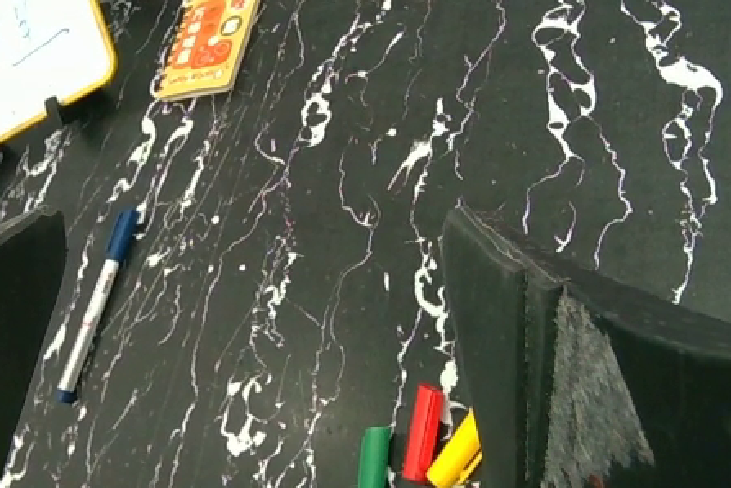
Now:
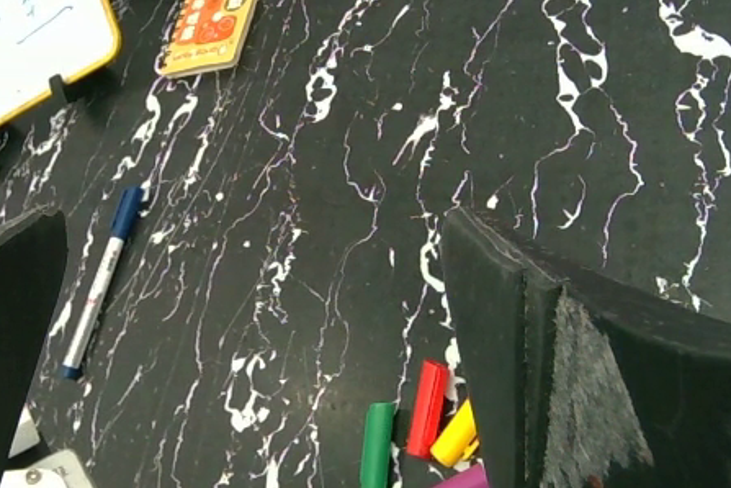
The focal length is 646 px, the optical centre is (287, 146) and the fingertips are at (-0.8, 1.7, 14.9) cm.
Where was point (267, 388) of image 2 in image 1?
[263, 412]
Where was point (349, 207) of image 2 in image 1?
[344, 231]
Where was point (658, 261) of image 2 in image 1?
[647, 287]
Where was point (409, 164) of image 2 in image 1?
[403, 189]
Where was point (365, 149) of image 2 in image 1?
[360, 174]
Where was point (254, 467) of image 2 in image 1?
out of view
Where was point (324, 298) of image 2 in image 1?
[320, 322]
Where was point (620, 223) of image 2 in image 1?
[610, 249]
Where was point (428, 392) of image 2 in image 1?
[423, 416]
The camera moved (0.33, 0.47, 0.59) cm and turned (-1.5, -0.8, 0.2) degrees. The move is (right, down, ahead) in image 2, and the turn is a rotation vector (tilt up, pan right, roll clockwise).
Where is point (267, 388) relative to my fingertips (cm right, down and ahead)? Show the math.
Same point in image 1: (263, 412)
Lens distortion: small
Corrected for the turn = (263, 412) rotated by (1.5, 0.8, -0.2) degrees = (273, 392)
Disparity in x = 273 - 267 = 6 px, too small to triangulate
Depth by eye ≈ 34.5 cm
Right of the camera = (x - centre x) · depth / focal length = (267 - 287) · 34.5 / 646 = -1.1 cm
Down from the camera = (y - centre y) · depth / focal length = (388 - 146) · 34.5 / 646 = 12.9 cm
From the fingertips = (right, down, depth) - fingertips = (-1.1, 12.9, 34.5) - (-0.8, 1.7, 14.9) = (-0.3, 11.2, 19.6) cm
Would the fingertips close on that exact spot? no
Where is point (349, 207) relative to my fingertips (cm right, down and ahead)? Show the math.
Same point in image 1: (344, 231)
Lens distortion: small
Corrected for the turn = (344, 231) rotated by (1.5, 0.8, -0.2) degrees = (353, 214)
Disparity in y = 214 - 207 = 7 px, too small to triangulate
Depth by eye ≈ 37.2 cm
Right of the camera = (x - centre x) · depth / focal length = (349 - 287) · 37.2 / 646 = 3.6 cm
Down from the camera = (y - centre y) · depth / focal length = (207 - 146) · 37.2 / 646 = 3.5 cm
From the fingertips = (right, down, depth) - fingertips = (3.6, 3.5, 37.2) - (-0.8, 1.7, 14.9) = (4.4, 1.8, 22.3) cm
Would the fingertips close on that exact spot? no
